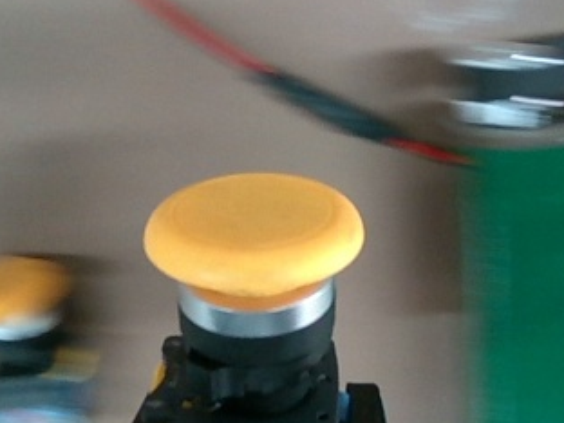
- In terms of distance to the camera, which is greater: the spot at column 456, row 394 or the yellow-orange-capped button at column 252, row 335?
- the spot at column 456, row 394
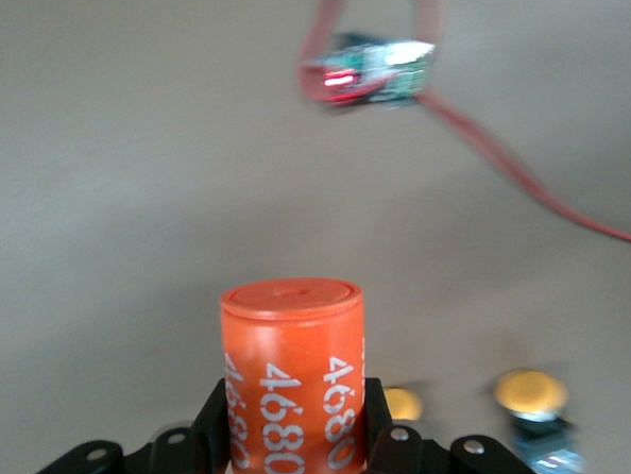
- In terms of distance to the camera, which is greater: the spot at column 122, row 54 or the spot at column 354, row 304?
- the spot at column 122, row 54
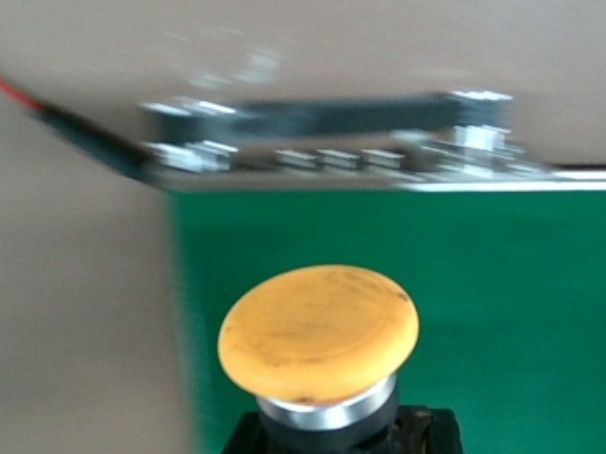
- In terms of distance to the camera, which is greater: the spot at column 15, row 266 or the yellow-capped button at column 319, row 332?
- the spot at column 15, row 266
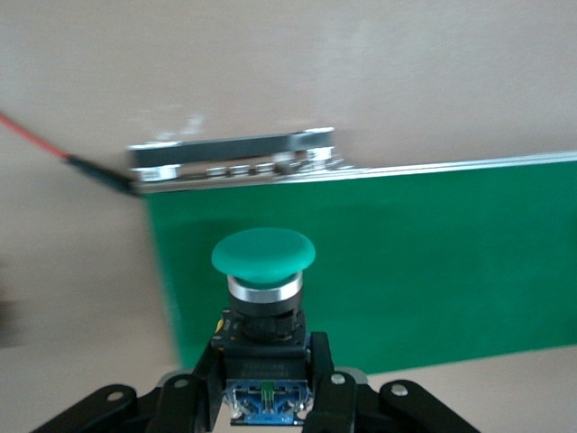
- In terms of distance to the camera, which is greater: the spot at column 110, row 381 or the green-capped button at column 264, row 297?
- the spot at column 110, row 381
